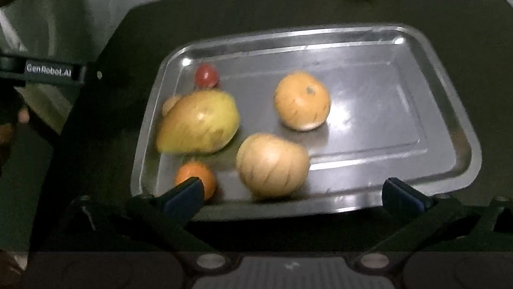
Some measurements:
Input: Which way would a fan aimed from the orange round fruit @ [301, 101] at the yellow-green mango push the air, right or left as seen by the camera?
Output: Left.
Input: From the viewpoint of someone looking back toward the camera, is the orange round fruit @ [301, 101] right of the yellow-green mango?
Output: No.
